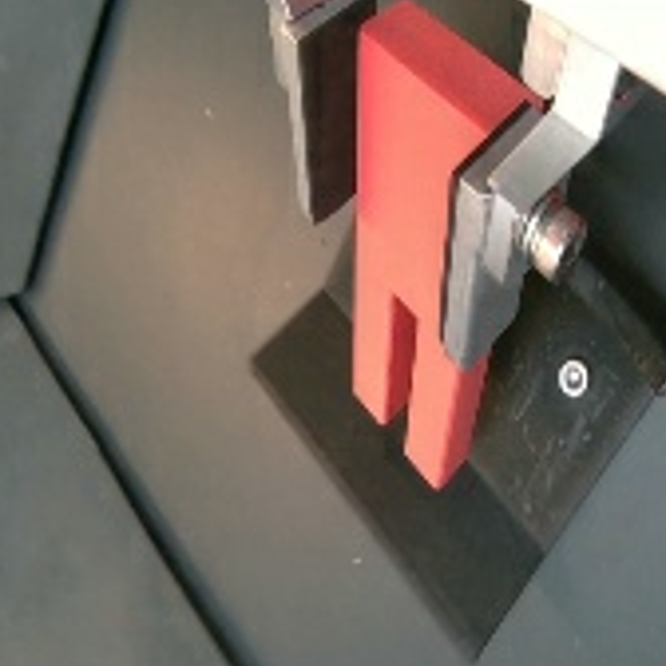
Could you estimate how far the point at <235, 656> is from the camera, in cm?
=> Approximately 31.6 centimeters.
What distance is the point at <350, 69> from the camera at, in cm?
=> The point at <350, 69> sits about 14.1 centimeters away.
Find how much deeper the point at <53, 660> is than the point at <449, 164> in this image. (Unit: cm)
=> That's about 18.7 centimeters.
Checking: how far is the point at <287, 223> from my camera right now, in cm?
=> Estimated at 28.0 centimeters.
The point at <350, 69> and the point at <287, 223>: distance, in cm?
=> It's about 14.1 centimeters.
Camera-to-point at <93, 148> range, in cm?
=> Its depth is about 34.9 centimeters.
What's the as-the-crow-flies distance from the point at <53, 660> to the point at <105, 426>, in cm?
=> Around 9.7 centimeters.
